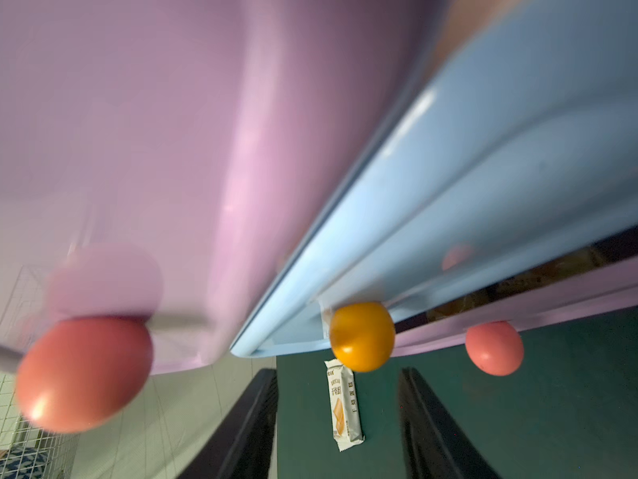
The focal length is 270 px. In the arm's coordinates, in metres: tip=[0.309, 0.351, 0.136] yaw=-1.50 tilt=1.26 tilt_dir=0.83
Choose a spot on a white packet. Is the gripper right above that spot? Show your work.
White packet: pixel (344, 408)
Spot straight below the gripper: (535, 369)
Gap right in the image ≈ -0.187 m
Gap up in the image ≈ -0.058 m
Image right, in the arm's axes = (cos(yaw), sin(yaw)) = (cos(-1.50), sin(-1.50)) = (0.071, -0.997)
Image up, in the arm's axes = (-sin(yaw), cos(yaw)) = (0.997, 0.071)
Move = gap right × image right + gap up × image up = -0.187 × (0.071, -0.997) + (-0.058) × (0.997, 0.071) = (-0.071, 0.182) m
New position = tip + move = (0.309, 0.351) + (-0.071, 0.182) = (0.238, 0.533) m
Distance to move = √((-0.071)² + 0.182²) = 0.195 m
Lined up (within 0.02 m)? 0.195 ≥ 0.02, so no
